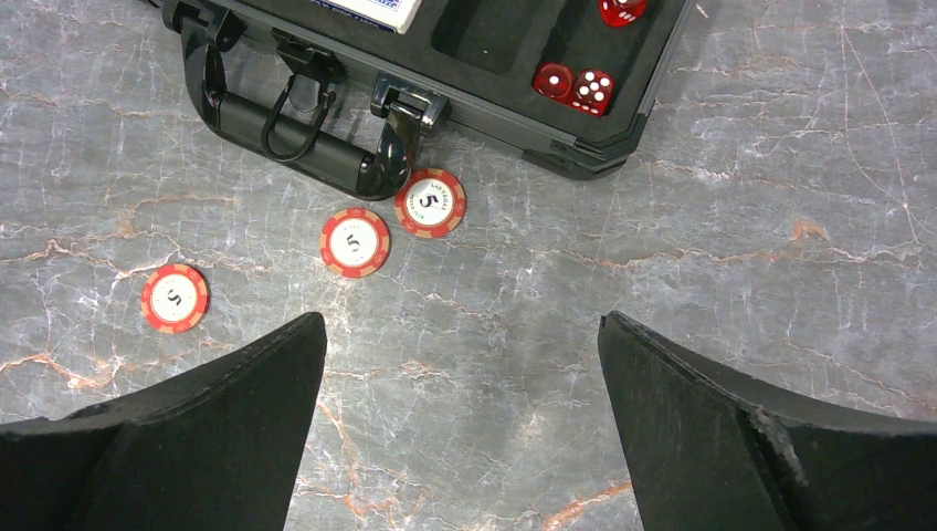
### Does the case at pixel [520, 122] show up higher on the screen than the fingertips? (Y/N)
Y

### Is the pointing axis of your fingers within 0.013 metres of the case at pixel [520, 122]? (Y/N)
N

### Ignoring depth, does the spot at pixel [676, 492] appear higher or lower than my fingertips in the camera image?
lower

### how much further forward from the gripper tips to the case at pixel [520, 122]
0.109 metres

